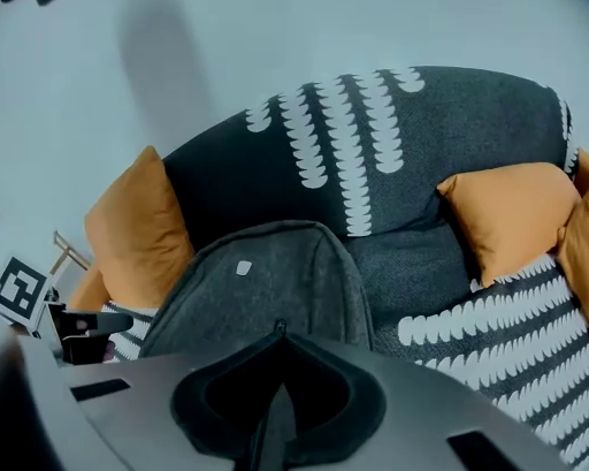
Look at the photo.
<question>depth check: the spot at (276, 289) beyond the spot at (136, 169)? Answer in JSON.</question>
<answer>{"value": false}</answer>
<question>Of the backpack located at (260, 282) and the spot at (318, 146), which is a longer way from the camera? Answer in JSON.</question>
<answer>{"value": "spot at (318, 146)"}</answer>
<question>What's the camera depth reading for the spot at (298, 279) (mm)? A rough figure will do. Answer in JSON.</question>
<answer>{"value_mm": 212}</answer>
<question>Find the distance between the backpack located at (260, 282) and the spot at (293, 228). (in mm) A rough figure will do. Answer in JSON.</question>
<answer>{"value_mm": 95}</answer>
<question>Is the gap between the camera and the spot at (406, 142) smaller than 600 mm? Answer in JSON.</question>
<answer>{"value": true}</answer>
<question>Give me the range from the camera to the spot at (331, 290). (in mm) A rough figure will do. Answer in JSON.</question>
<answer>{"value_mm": 176}</answer>
